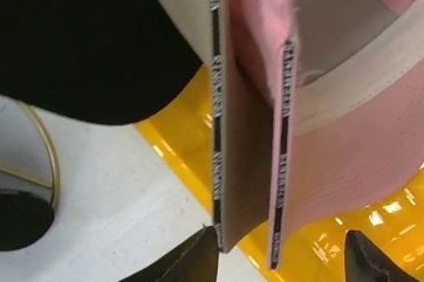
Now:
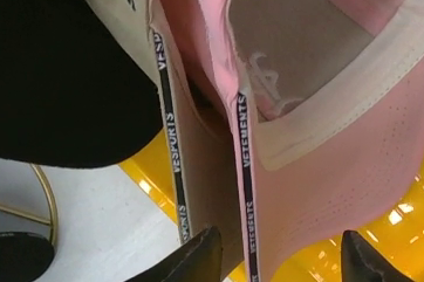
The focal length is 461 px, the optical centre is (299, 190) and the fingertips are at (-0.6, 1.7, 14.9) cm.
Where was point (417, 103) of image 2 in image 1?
out of view
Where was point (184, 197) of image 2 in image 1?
[221, 143]
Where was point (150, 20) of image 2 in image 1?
out of view
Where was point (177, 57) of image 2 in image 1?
[227, 4]
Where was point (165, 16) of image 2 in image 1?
out of view
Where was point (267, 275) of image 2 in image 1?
[286, 237]
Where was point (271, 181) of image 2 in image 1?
[297, 143]
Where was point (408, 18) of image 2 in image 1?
out of view
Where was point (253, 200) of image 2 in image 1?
[287, 152]
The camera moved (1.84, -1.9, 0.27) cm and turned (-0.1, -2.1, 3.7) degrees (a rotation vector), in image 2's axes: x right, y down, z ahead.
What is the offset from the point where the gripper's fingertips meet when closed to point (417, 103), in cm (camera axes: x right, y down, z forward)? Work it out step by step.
In image 1: out of view, so can't triangulate
Estimated depth ≈ 27.9 cm
Right of the camera = (x - centre x) * depth / focal length = (417 - 299) * 27.9 / 461 = 7.1 cm
Down from the camera = (y - centre y) * depth / focal length = (103 - 190) * 27.9 / 461 = -5.3 cm
Offset = (right, down, depth) - fingertips = (7.1, -5.3, 27.9) - (-0.6, 1.7, 14.9) = (7.7, -7.0, 13.0) cm
Between the fingers? no
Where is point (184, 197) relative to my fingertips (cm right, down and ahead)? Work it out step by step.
In image 1: (221, 143)
Lens distortion: small
With the camera's turn undone = (221, 143) rotated by (0.1, 2.1, -3.7) degrees = (235, 147)
Shift in x = 235 - 184 = 51 px
Pixels from centre = 235 - 299 = -64 px
Depth = (focal length * move right - pixels from centre * move ahead) / shift = (461 * 1.84 - (-64) * 0.27) / 51 = (848.24 - (-17.28)) / 51 = 865.52 / 51 = 17.0 cm
Right of the camera = (x - centre x) * depth / focal length = (184 - 299) * 17.0 / 461 = -4.2 cm
Down from the camera = (y - centre y) * depth / focal length = (197 - 190) * 17.0 / 461 = 0.3 cm
Offset = (right, down, depth) - fingertips = (-4.2, 0.3, 17.0) - (-0.6, 1.7, 14.9) = (-3.6, -1.4, 2.1) cm
Between the fingers? no
